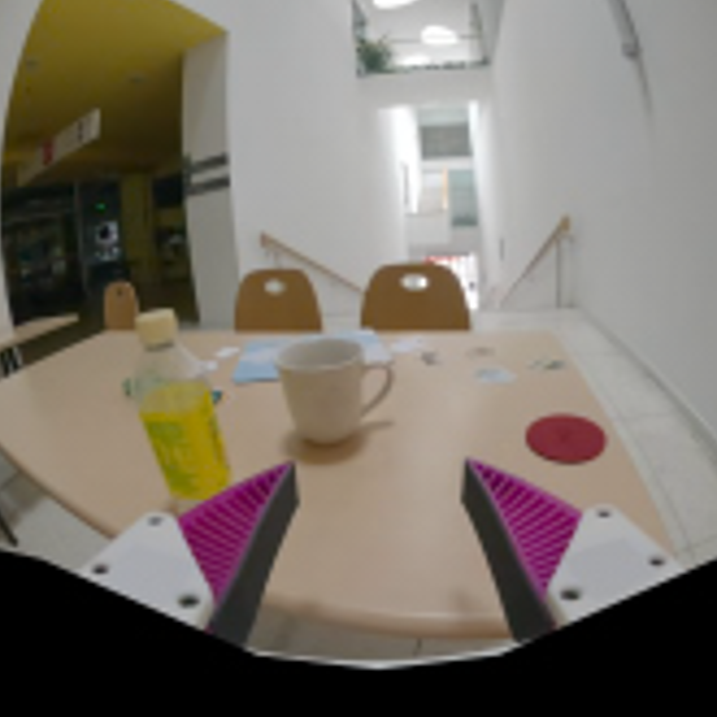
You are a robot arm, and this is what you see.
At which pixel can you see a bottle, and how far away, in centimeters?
column 175, row 419, 26 centimeters
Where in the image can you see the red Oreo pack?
Not in view
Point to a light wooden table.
column 414, row 449
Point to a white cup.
column 336, row 388
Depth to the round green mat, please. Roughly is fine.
Round green mat not found
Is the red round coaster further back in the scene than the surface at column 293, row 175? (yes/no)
No
